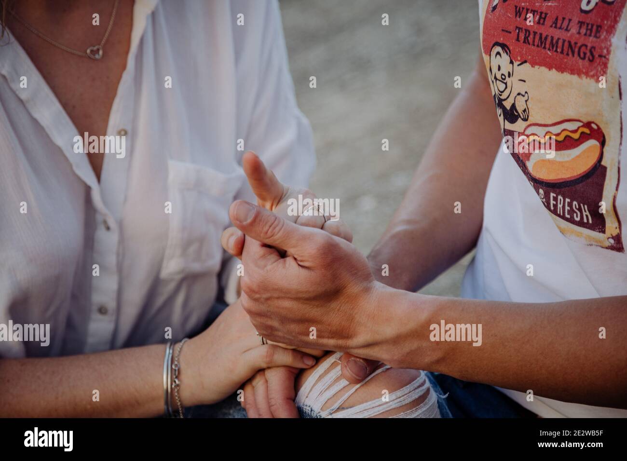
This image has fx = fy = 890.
The camera is separated from the silver bracelet located at (176, 377) by 29.3 in.
The depth of the blouse pocket is 31.0 in.
Seen from the camera, the point at (601, 35) lies at a depth of 23.2 in.
The point at (546, 16) has a depth from the camera of 24.6 in.
Between the silver bracelet located at (176, 377) and the blouse pocket located at (196, 217), the distance is 5.5 in.
The point at (181, 359) sits 29.6 in from the camera.
